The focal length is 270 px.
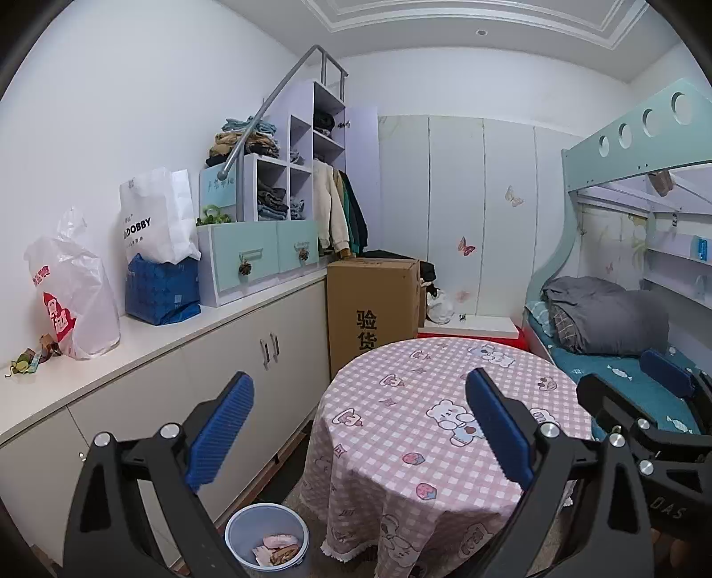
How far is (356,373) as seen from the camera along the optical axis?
61.4 cm

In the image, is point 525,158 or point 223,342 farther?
point 525,158

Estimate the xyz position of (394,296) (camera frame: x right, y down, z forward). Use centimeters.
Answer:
(17.8, -0.4, 133.4)

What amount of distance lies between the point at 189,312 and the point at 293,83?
150.1 cm

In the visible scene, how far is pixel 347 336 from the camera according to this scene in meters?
1.47

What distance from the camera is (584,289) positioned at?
1340 millimetres

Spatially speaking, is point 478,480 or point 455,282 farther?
point 455,282

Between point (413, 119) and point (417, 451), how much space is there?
6.813 ft

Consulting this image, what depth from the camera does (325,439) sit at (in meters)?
0.48

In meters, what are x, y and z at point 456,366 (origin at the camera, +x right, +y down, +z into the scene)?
(0.241, 0.170, 0.625)

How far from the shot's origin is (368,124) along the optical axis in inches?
68.11

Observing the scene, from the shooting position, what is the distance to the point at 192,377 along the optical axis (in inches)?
26.13

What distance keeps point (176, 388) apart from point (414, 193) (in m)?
1.83

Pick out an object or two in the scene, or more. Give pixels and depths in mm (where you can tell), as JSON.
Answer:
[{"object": "white paper bag", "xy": [154, 218], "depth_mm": 665}, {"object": "cardboard box", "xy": [372, 307], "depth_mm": 1381}, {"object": "white plastic bag", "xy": [74, 303]}]

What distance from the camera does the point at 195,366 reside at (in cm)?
67.5

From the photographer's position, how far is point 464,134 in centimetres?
161.8

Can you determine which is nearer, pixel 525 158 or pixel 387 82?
pixel 525 158

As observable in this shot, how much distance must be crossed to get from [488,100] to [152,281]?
7.533 feet
